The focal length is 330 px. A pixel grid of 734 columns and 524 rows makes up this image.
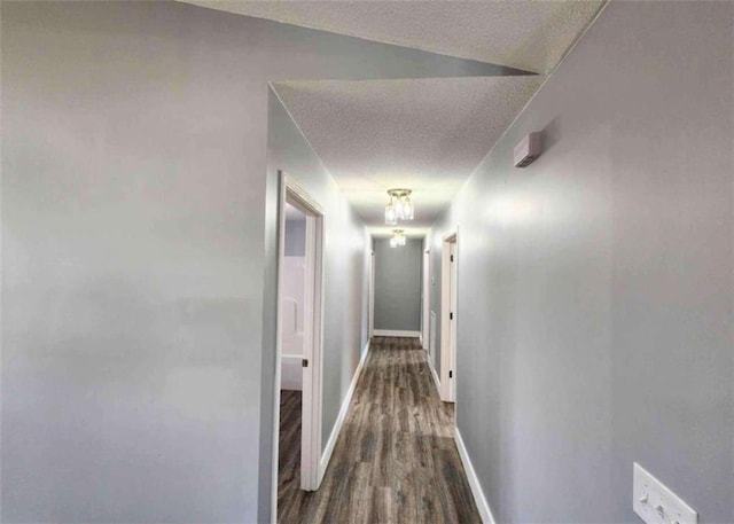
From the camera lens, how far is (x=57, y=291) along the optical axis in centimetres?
143

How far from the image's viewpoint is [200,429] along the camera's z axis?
1.38 m

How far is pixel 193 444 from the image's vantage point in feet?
4.53

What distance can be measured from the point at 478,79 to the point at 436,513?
2.45 m

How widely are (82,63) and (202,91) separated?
0.56 m

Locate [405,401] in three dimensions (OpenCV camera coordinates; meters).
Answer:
(0.45, 1.63, 3.89)

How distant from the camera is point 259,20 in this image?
1419mm

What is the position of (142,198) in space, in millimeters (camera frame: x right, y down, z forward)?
(-953, -268, 1418)

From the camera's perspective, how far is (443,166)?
2420 millimetres

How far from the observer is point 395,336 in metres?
7.72

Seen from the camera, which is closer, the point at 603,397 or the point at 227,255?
the point at 603,397

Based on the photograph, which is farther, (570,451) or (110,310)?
(110,310)

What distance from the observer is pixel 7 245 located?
1437 mm

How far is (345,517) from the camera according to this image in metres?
2.05

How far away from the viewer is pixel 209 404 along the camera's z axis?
1379 mm

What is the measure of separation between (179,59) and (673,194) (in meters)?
1.79

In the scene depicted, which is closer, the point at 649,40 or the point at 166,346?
the point at 649,40

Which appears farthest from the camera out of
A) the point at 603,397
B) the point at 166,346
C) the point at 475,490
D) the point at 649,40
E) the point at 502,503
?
the point at 475,490

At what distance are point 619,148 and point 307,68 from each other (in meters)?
1.17

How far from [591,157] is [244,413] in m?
1.55

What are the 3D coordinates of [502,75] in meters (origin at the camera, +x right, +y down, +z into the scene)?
(0.54, -0.74, 1.32)

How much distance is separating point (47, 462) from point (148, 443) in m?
0.46

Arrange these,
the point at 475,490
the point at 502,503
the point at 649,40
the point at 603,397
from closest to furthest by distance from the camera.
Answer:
1. the point at 649,40
2. the point at 603,397
3. the point at 502,503
4. the point at 475,490
